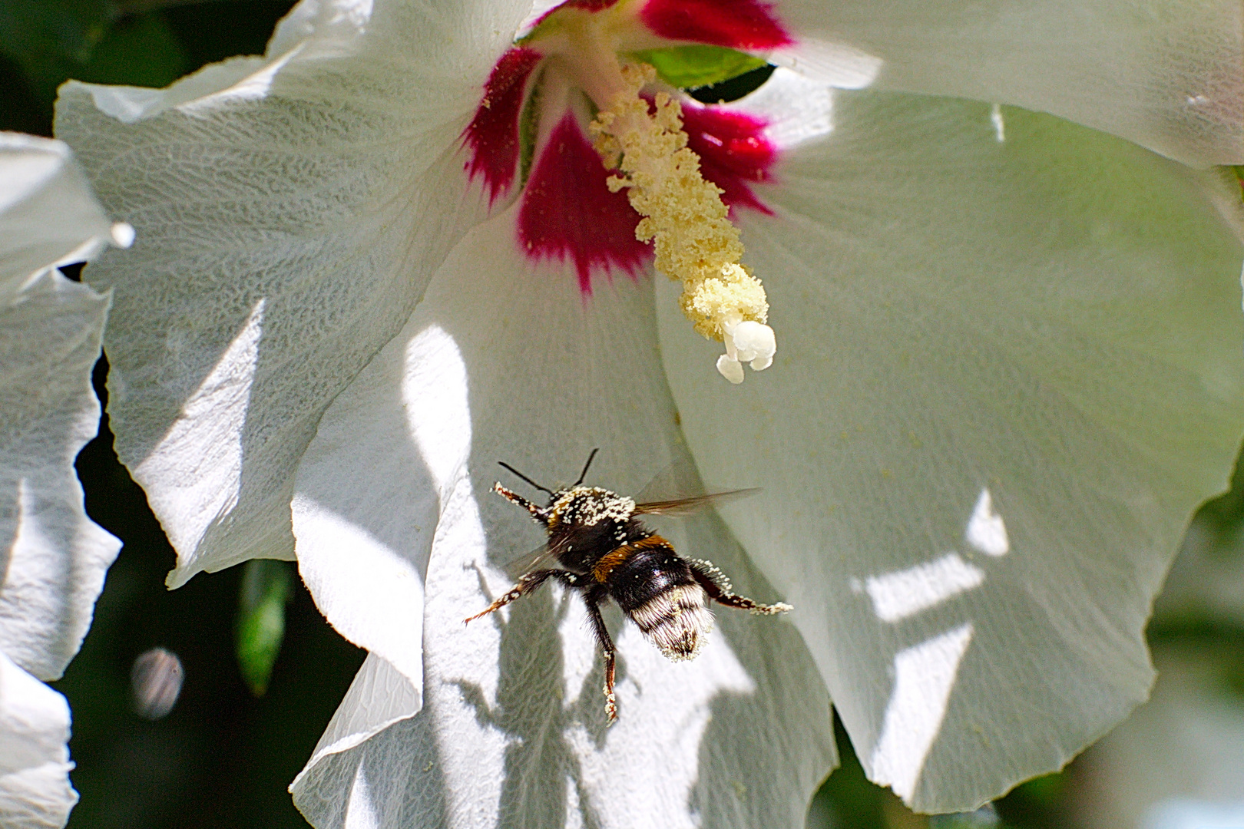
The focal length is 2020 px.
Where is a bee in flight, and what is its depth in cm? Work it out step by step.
Pixel: (625, 568)
Edge pixels: (493, 489), (786, 610)
Apparent span = √((786 − 493)² + (610 − 489)²) = 317 px
Physical span ≈ 2.5 cm
Depth = focal length × physical span / apparent span = 2020 × 2.5 / 317 = 15.9 cm
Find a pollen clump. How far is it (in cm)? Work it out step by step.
Pixel: (684, 222)
Edge pixels: (622, 68), (756, 369)
Apparent span = √((756 − 622)² + (369 − 68)²) = 329 px
Physical span ≈ 2.5 cm
Depth = focal length × physical span / apparent span = 2020 × 2.5 / 329 = 15.3 cm
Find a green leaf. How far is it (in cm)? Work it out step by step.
Pixel: (262, 619)
Edge pixels: (254, 694), (268, 559)
Apparent span = √((268 − 254)² + (694 − 559)²) = 136 px
Physical span ≈ 1.1 cm
Depth = focal length × physical span / apparent span = 2020 × 1.1 / 136 = 16.3 cm
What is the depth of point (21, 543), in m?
0.126
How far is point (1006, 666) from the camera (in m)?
0.165
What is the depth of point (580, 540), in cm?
15.5
